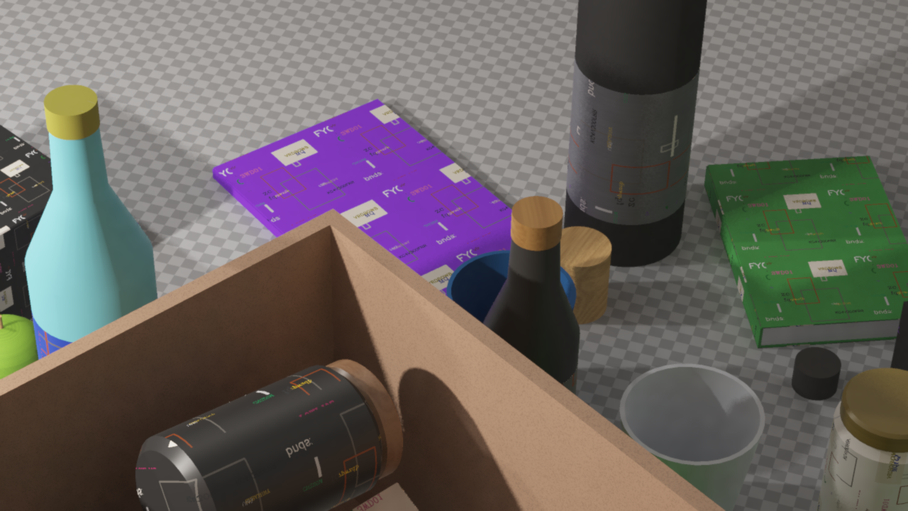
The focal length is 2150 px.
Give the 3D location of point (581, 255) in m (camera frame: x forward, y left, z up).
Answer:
(1.502, -0.089, 0.000)

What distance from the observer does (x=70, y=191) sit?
4.053 feet

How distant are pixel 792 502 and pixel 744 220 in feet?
0.874

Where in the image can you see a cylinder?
(587, 270)

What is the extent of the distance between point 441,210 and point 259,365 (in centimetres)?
35.6

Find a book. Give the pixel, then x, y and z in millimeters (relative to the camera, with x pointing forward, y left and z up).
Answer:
[811,249], at (1563, -260, 4)

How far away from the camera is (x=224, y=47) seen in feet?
5.845

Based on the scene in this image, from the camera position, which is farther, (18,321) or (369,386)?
(18,321)

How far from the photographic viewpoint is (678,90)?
1.483 m

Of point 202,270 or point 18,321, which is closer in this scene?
point 18,321

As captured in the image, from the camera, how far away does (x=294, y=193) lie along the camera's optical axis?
1.620 meters

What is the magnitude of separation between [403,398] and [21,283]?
34.9 centimetres

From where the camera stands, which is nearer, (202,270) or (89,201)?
(89,201)

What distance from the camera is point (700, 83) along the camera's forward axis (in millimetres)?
1754

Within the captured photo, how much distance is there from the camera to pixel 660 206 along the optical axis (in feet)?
5.070

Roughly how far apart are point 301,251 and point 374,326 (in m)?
0.063

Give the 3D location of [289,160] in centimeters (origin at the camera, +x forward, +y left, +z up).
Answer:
(165.1, 12.6, 7.3)

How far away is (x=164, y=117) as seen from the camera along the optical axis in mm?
1706

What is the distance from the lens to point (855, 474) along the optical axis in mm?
1285
